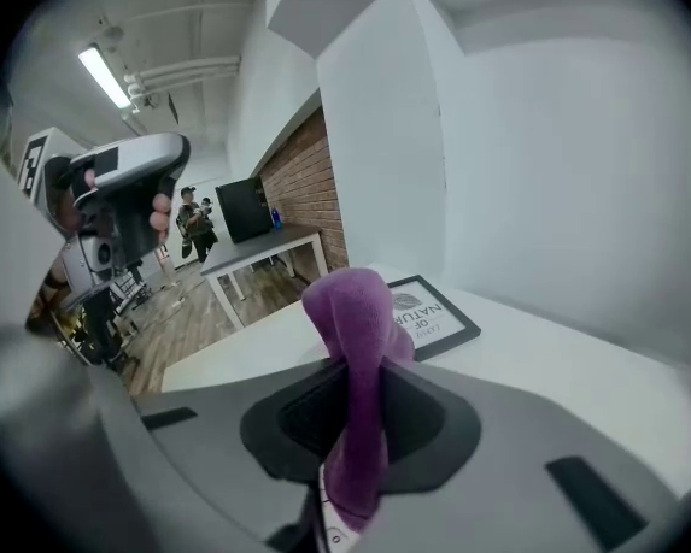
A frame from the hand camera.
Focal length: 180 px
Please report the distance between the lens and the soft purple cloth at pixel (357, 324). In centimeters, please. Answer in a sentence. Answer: I'd estimate 10.0cm.
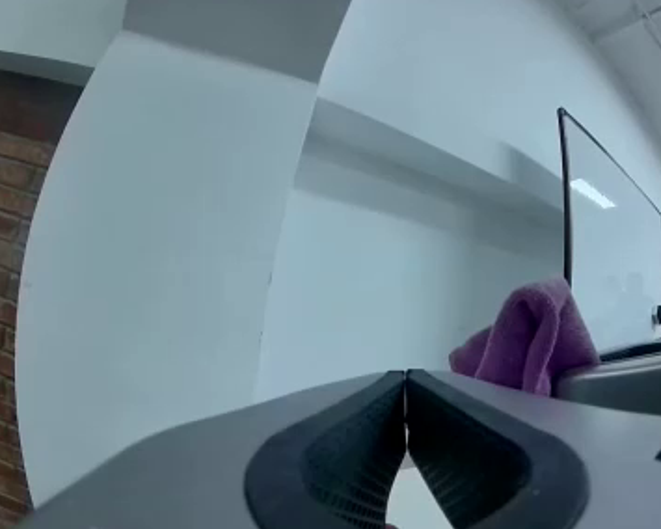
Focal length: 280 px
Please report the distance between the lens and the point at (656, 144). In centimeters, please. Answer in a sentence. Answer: I'd estimate 137.8cm.
